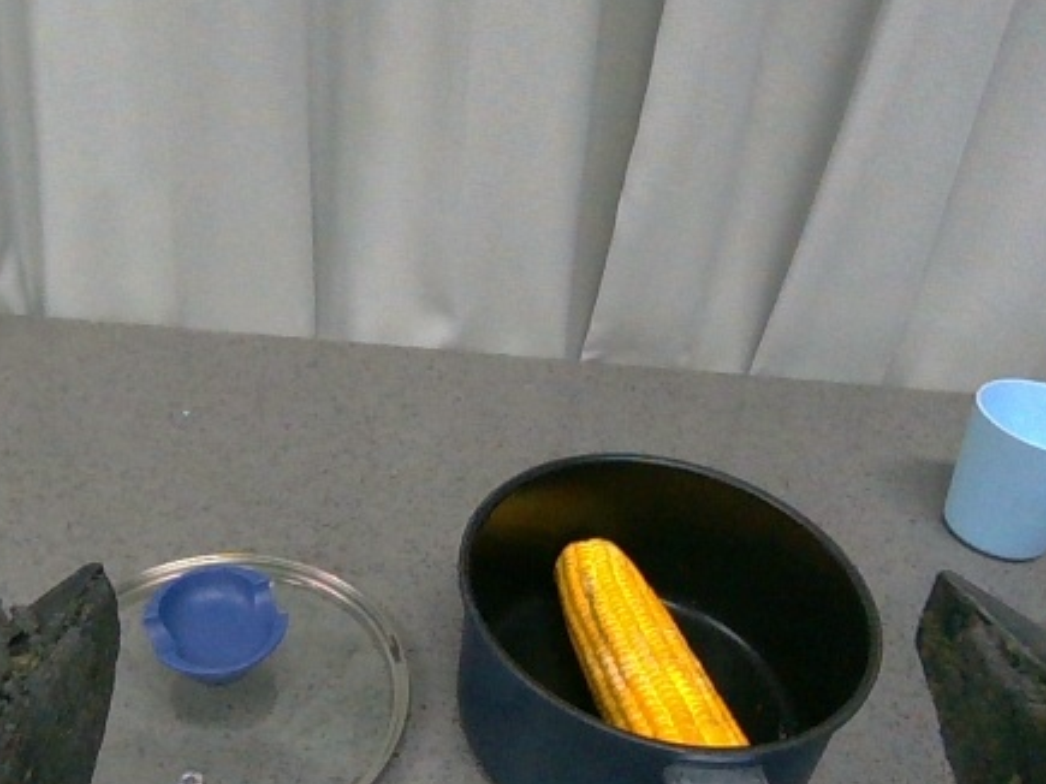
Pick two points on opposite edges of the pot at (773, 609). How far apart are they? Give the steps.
Real size ≈ 15.1 cm
Opposite edges: (462, 721), (845, 721)
Apparent size = 845 − 462 = 383 px
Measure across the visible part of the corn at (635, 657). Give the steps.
Real size ≈ 4.5 cm
Opposite edges: (590, 685), (678, 632)
Apparent size = √((678 − 590)² + (685 − 632)²) = 103 px
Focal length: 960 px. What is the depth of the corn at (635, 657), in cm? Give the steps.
Depth = focal length × real size / apparent size = 960 × 4.5 / 103 = 41.9 cm
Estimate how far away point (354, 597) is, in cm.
48.5
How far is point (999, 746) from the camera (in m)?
0.085
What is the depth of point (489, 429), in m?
0.634
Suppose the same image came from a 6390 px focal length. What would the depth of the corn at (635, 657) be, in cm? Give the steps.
Depth = focal length × real size / apparent size = 6390 × 4.5 / 103 = 279.2 cm
